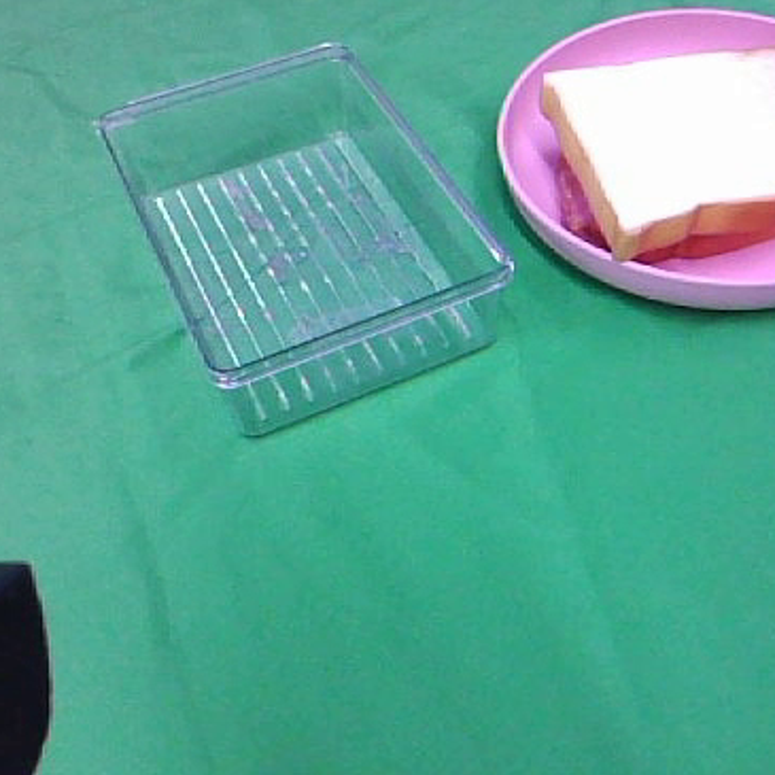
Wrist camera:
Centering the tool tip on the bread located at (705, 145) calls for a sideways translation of 0.137 m to the right.
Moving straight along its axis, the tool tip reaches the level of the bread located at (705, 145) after 0.390 m.
